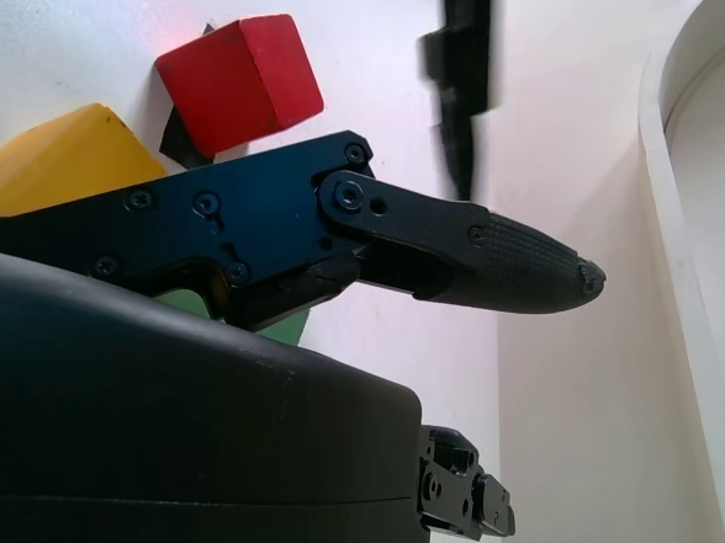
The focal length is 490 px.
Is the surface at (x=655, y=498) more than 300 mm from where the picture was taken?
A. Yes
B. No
A
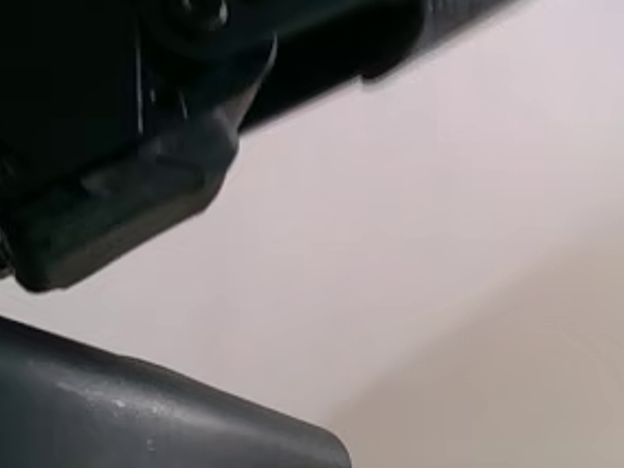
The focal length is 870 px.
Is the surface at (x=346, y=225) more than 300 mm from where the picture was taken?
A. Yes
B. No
A
